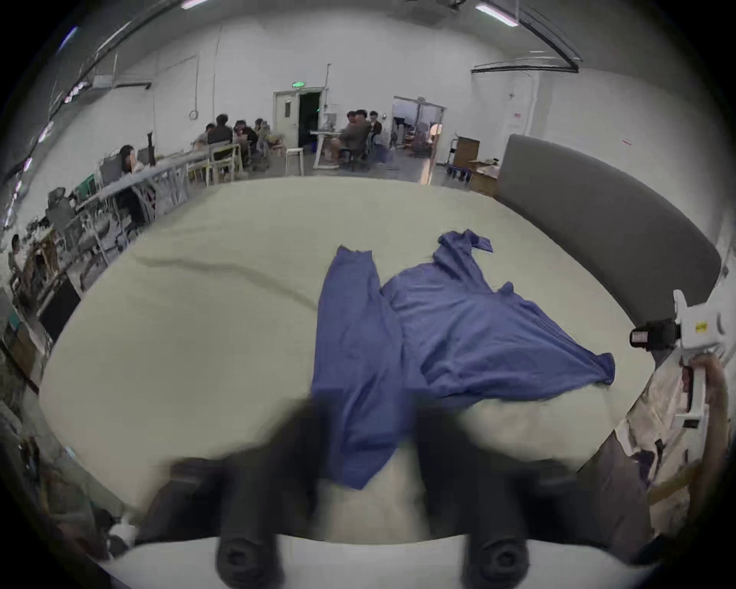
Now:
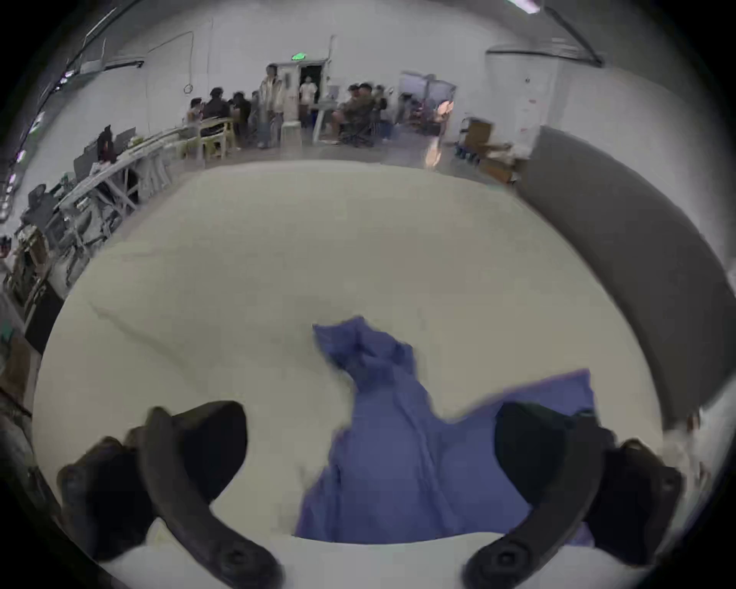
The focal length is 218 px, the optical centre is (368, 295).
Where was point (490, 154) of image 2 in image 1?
[478, 169]
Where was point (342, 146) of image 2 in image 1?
[341, 170]
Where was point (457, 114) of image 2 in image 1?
[447, 135]
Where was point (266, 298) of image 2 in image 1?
[316, 237]
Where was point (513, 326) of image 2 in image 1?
[479, 258]
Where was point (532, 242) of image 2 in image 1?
[502, 223]
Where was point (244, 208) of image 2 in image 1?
[286, 200]
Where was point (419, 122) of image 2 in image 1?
[411, 145]
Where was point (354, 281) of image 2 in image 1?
[370, 231]
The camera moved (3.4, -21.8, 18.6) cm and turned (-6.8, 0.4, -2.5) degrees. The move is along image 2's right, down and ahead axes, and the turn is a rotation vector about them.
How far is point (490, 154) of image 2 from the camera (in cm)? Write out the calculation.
In image 1: (478, 169)
Lens distortion: too large to triangulate
Depth by eye ≈ 321.4 cm
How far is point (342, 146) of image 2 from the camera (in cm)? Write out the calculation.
In image 1: (341, 170)
Lens distortion: too large to triangulate
Depth by eye ≈ 286.1 cm
